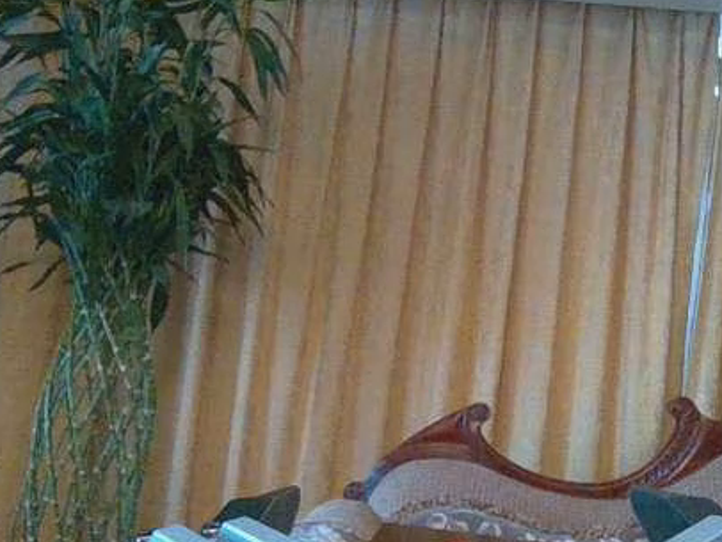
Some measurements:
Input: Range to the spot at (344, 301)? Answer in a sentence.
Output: The camera's distance to the spot at (344, 301) comes out to 8.3 ft.
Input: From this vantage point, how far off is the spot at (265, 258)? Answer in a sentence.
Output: Relative to the camera, the spot at (265, 258) sits at a depth of 8.5 ft.
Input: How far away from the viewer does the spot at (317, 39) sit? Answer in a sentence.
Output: The range from the camera to the spot at (317, 39) is 8.8 ft.
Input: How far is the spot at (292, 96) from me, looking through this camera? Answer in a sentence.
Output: The spot at (292, 96) lies at roughly 8.7 ft from the camera.
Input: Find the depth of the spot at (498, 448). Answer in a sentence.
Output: The distance between the lens and the spot at (498, 448) is 7.7 ft.
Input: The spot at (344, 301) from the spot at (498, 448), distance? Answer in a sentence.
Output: Measured point to point, the spot at (344, 301) and the spot at (498, 448) are 2.5 ft apart.
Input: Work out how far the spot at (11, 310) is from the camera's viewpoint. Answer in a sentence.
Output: In this image, the depth of the spot at (11, 310) is roughly 8.8 ft.
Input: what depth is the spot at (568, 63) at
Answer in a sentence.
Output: Seen from the camera, the spot at (568, 63) lies at a depth of 8.3 ft.
